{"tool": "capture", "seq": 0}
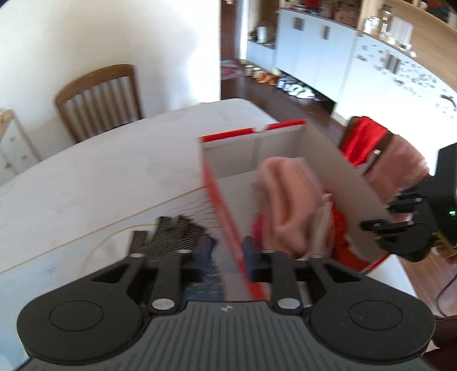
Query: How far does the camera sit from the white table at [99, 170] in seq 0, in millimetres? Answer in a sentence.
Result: It's roughly 421 mm from the lens.
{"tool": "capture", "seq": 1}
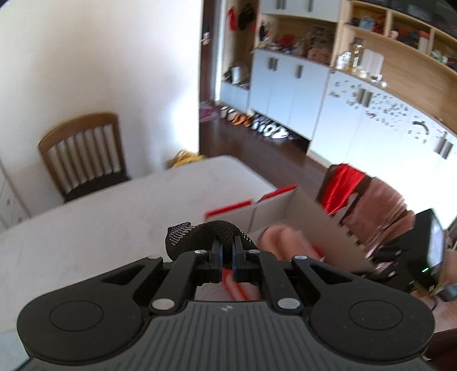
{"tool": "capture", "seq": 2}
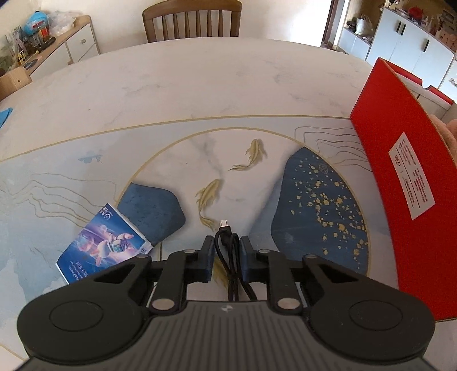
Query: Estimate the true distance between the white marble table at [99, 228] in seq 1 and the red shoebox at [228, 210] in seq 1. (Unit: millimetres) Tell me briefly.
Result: approx 309 mm
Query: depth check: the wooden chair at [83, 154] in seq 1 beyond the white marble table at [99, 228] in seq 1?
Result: Yes
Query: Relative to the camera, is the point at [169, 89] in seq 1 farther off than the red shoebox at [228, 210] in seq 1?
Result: Yes
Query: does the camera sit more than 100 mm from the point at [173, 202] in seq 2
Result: Yes
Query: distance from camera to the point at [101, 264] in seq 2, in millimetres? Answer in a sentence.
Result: Its depth is about 129 mm.
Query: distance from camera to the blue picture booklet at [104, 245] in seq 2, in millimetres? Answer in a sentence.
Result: Its depth is about 137 mm.
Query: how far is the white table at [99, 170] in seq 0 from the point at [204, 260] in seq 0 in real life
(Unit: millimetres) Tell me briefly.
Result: About 433 mm, straight-line.
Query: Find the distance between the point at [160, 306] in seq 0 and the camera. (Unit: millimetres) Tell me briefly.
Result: 56 mm or so.
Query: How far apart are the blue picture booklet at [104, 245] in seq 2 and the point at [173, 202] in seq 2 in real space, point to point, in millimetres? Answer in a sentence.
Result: That's roughly 74 mm.
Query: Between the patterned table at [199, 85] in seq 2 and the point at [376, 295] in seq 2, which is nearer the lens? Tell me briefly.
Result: Closer: the point at [376, 295] in seq 2
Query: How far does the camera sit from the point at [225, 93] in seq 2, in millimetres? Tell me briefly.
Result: 276 mm from the camera.
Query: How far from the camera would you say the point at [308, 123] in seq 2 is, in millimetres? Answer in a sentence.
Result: I'd estimate 252 mm.
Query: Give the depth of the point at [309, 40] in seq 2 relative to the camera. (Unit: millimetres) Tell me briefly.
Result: 965 mm or so.
